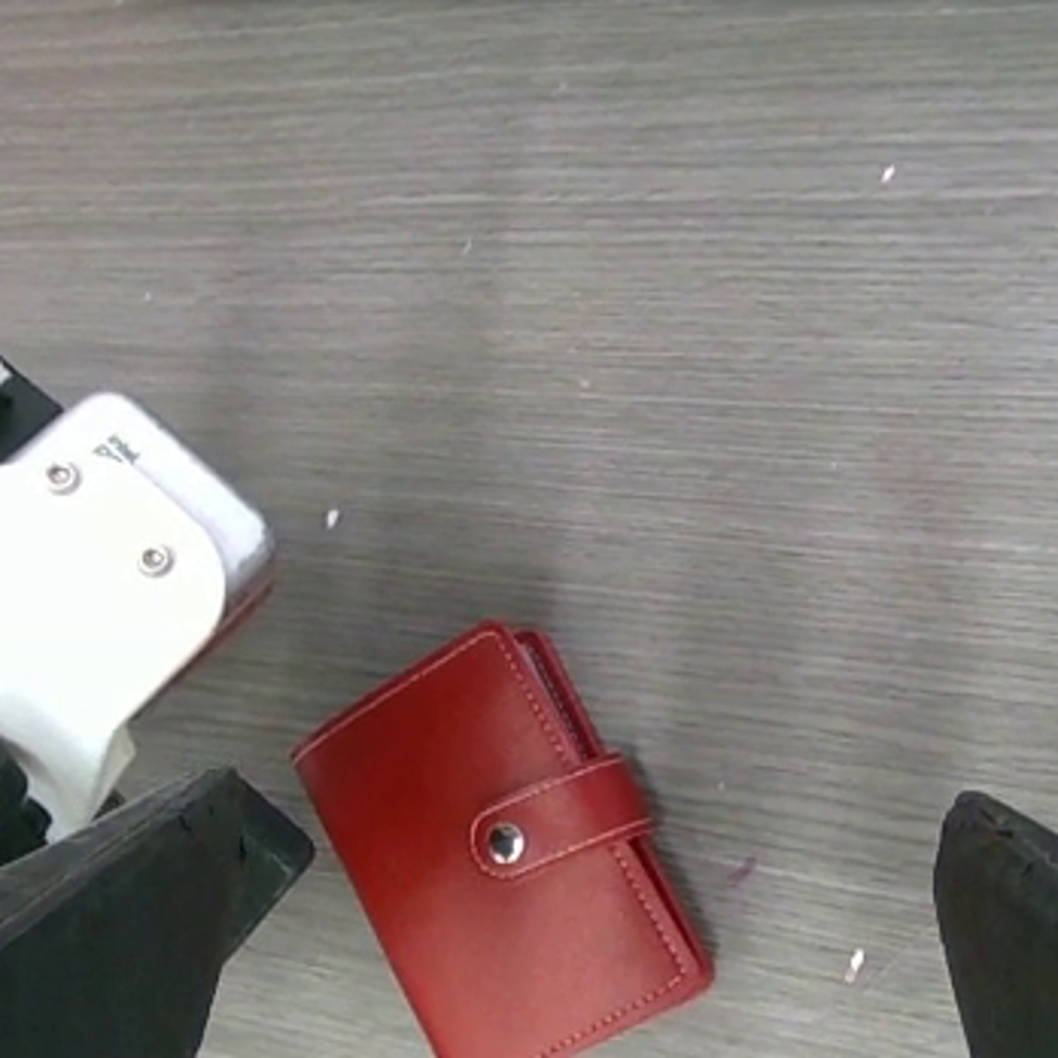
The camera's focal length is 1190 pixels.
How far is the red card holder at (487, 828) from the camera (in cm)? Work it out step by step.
Actual size ≈ 10.2 cm
Edge pixels: (412, 671), (597, 1041)
Size in pixels = sqrt((597 - 412)^2 + (1041 - 671)^2) = 414 px
Distance = focal length * actual size / size in pixels = 1190 * 10.2 / 414 = 29.3 cm
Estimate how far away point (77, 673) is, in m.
0.194
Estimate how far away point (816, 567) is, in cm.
29.3
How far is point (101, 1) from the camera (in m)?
0.364
